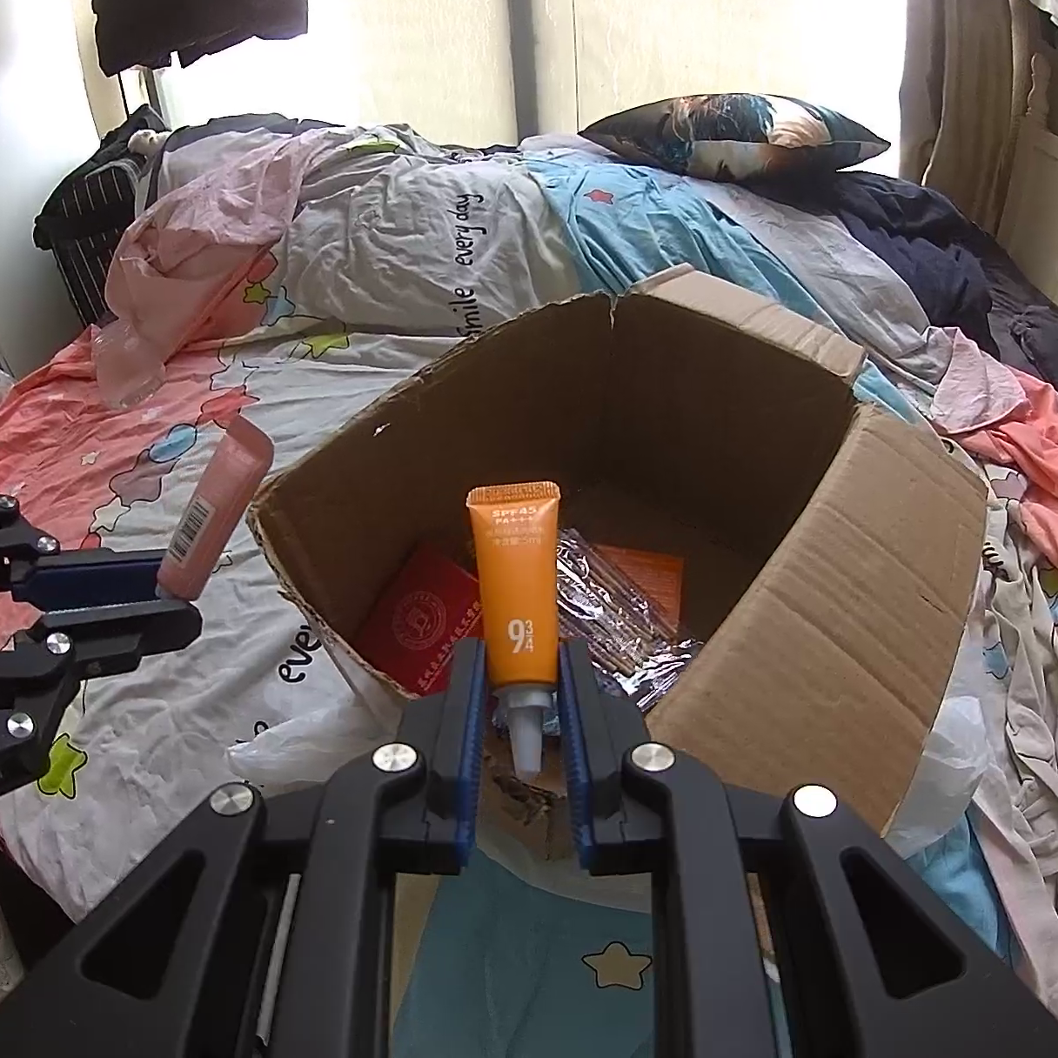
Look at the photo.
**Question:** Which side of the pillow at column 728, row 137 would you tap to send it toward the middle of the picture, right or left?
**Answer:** right

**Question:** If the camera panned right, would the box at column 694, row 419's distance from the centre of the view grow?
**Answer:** no

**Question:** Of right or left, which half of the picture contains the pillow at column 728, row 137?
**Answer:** right

